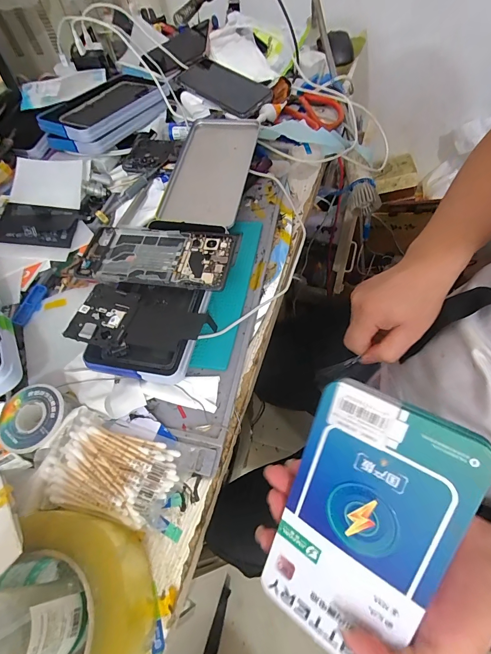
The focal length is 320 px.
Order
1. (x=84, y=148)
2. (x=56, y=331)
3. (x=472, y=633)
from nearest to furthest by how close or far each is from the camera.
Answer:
1. (x=472, y=633)
2. (x=56, y=331)
3. (x=84, y=148)

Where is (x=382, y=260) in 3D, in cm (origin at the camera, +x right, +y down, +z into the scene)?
(44.4, -21.7, 104.2)

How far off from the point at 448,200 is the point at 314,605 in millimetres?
387

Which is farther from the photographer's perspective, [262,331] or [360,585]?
[262,331]

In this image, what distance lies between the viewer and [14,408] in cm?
26.3

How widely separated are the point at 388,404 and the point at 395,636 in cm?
13.3

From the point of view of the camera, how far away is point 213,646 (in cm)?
73.1

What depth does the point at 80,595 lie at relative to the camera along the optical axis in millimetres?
191

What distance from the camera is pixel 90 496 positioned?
0.232 meters

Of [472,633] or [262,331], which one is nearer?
[472,633]

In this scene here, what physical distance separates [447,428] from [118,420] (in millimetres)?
242

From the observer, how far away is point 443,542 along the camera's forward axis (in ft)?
0.553

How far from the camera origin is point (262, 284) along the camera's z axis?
1.138 feet

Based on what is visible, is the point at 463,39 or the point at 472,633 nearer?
the point at 472,633

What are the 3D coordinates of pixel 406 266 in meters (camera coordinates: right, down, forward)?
(0.165, -0.062, 0.330)

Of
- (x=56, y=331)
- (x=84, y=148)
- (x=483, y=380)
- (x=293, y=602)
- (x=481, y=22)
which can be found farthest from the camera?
(x=481, y=22)

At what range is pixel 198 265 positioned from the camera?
33.0cm

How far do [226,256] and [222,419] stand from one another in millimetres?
163

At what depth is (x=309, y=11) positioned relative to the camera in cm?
73.7

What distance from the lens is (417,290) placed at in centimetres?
31.9

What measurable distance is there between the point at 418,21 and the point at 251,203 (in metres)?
0.756

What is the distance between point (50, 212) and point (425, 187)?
3.387 ft

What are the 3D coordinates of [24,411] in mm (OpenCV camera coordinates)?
(-180, 69, 262)
